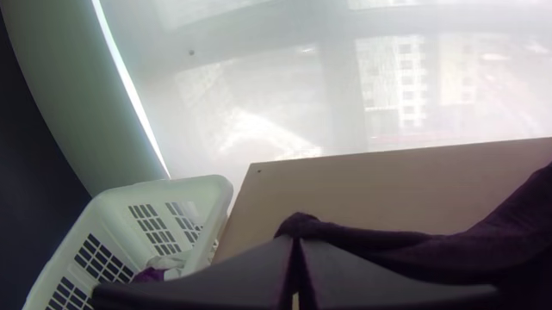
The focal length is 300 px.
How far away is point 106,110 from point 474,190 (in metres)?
0.97

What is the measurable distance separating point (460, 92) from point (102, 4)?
931 mm

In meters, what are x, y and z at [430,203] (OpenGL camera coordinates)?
(0.206, -0.065, -0.357)

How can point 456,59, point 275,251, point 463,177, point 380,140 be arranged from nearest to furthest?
1. point 275,251
2. point 463,177
3. point 456,59
4. point 380,140

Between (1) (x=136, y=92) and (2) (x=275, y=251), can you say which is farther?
(1) (x=136, y=92)

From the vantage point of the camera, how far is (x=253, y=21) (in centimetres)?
59.6

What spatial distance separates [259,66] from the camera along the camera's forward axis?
656 millimetres

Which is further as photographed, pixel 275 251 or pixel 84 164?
pixel 84 164

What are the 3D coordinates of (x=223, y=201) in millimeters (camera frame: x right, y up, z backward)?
(-82, -71, -453)

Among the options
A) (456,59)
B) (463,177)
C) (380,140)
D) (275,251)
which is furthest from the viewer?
(380,140)

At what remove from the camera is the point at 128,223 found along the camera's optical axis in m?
0.63

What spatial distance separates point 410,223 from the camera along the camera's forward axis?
341 millimetres

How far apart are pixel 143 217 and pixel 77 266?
0.657 feet

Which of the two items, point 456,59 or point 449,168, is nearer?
point 449,168

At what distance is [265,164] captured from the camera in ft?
1.77

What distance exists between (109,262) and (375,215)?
604 mm

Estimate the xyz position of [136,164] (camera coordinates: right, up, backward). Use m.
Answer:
(-0.480, -0.031, -0.942)

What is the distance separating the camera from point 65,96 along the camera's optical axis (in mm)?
841

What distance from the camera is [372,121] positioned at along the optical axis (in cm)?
68.2

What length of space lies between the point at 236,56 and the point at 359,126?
0.34 meters

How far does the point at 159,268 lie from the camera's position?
631mm

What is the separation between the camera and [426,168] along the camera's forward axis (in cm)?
41.3

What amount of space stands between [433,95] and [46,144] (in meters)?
1.35
